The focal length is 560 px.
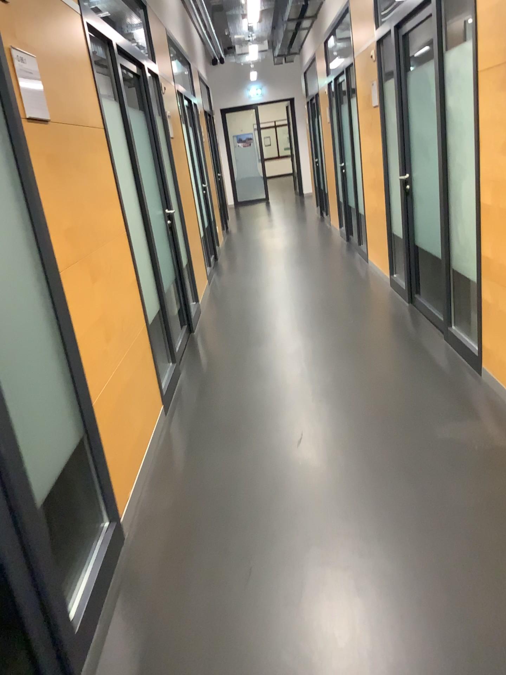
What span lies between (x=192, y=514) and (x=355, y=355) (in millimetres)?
1813

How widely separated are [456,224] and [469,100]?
715mm

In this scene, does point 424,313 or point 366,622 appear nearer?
point 366,622

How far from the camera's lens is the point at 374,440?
106 inches

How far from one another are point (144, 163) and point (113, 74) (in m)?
0.58

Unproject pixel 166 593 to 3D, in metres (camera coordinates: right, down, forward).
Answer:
(-0.29, 0.90, 1.91)

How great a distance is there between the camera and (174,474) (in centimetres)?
262

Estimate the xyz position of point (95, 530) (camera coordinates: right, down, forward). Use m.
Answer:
(-0.59, 0.75, 2.11)

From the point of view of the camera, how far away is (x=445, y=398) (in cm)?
302

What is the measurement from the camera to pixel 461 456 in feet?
8.11

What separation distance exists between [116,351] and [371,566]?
133cm

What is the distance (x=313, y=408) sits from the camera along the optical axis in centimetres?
310

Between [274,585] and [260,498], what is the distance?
51cm

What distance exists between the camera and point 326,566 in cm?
192

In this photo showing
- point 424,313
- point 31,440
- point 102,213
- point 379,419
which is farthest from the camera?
point 424,313

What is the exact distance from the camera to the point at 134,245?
3053 millimetres

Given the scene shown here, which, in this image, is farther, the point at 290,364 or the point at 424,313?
the point at 424,313

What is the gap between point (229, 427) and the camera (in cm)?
302

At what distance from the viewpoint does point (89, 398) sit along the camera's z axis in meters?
2.03

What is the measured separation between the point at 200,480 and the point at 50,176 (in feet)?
4.73

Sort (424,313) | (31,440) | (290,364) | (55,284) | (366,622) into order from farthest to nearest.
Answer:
(424,313)
(290,364)
(55,284)
(366,622)
(31,440)

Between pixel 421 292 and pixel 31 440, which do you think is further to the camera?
pixel 421 292

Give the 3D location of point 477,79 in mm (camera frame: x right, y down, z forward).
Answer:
(1036, -1154, 2578)
